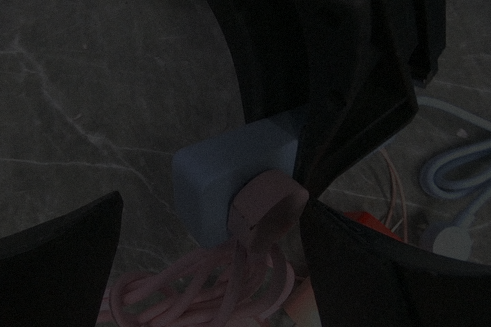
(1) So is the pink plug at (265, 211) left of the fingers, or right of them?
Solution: Right
